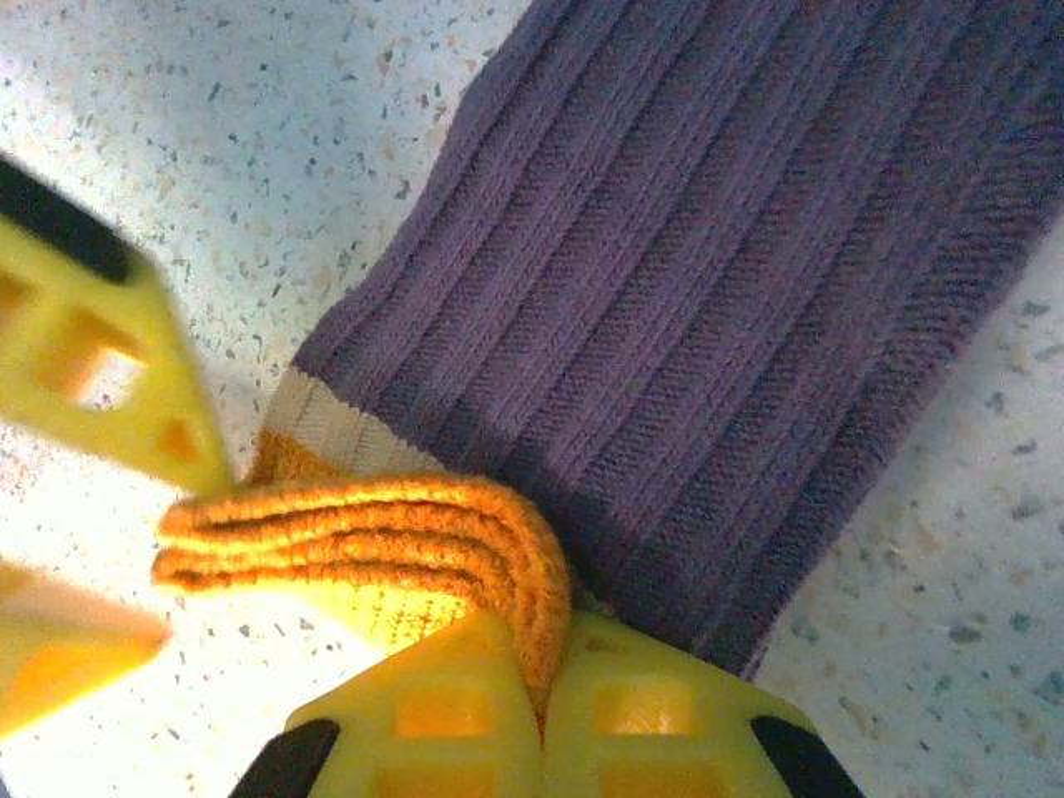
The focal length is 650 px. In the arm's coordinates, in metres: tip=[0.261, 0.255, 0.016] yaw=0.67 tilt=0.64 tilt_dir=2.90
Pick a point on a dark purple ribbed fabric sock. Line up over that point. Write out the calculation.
Dark purple ribbed fabric sock: at (710, 236)
Going straight down, the gripper lands at: (565, 631)
Gap right in the image ≈ 0.024 m
Gap up in the image ≈ 0.058 m
Image right, in the arm's axes = (cos(yaw), sin(yaw)) = (cos(0.67), sin(0.67)) = (0.784, 0.621)
Image up, in the arm's axes = (-sin(yaw), cos(yaw)) = (-0.621, 0.784)
Move = gap right × image right + gap up × image up = 0.024 × (0.784, 0.621) + 0.058 × (-0.621, 0.784) = (-0.017, 0.060) m
Target = tip + move = (0.261, 0.255) + (-0.017, 0.060) = (0.244, 0.315) m
Distance to move = √((-0.017)² + 0.060²) = 0.062 m
Lined up before the move (within 0.02 m)? 0.062 ≥ 0.02, so no
